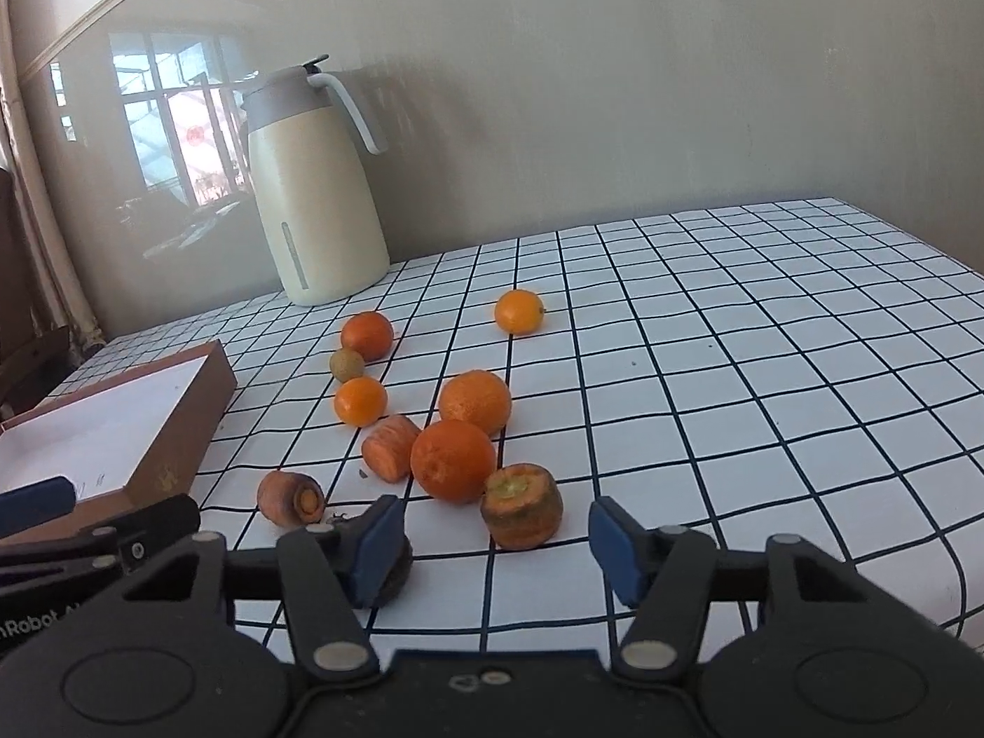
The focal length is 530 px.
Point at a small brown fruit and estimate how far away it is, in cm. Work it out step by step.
Location: (523, 507)
Edges: (507, 466), (536, 546)
Size in pixels = √((536 − 507)² + (546 − 466)²) = 85 px
Physical size ≈ 3.6 cm
Distance from the camera = focal length × physical size / size in pixels = 530 × 3.6 / 85 = 22.4 cm
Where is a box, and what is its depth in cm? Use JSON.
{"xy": [130, 440], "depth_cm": 37.6}
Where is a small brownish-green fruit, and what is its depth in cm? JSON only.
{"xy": [347, 364], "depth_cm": 37.0}
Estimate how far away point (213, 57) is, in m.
0.537
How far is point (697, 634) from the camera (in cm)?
6.1
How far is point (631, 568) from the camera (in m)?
0.092
